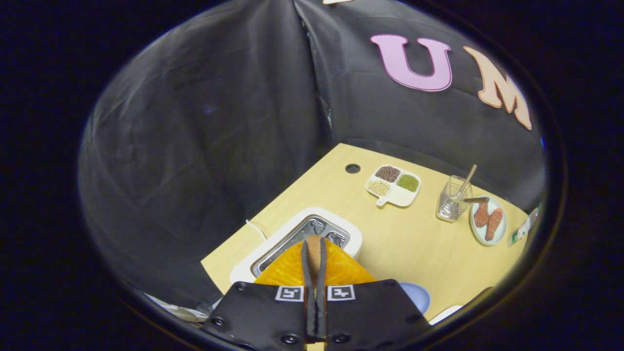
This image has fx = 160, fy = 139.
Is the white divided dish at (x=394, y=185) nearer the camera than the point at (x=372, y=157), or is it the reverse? Should be the white divided dish at (x=394, y=185).
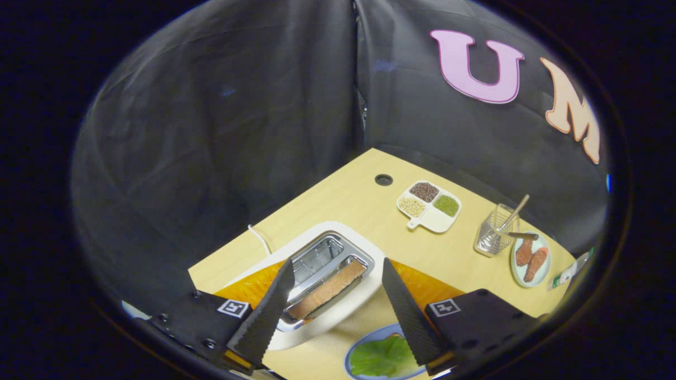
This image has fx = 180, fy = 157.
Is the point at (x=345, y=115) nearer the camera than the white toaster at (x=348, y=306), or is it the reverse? Should be the white toaster at (x=348, y=306).
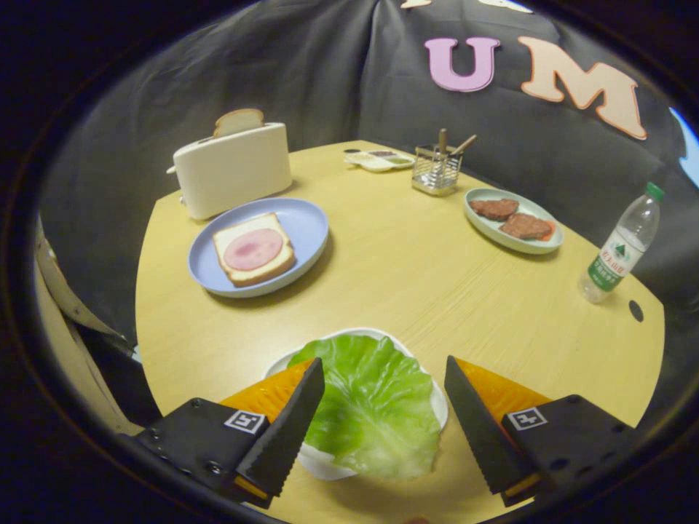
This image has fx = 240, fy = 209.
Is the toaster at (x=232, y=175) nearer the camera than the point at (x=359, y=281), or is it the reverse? Should be the point at (x=359, y=281).
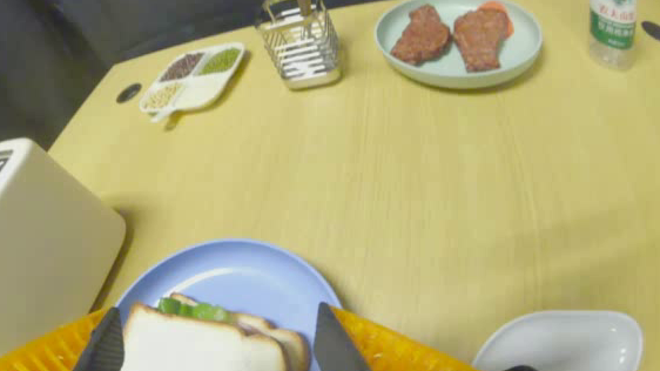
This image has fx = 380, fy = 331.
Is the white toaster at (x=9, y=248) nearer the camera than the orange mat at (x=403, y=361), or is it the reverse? Should be the orange mat.
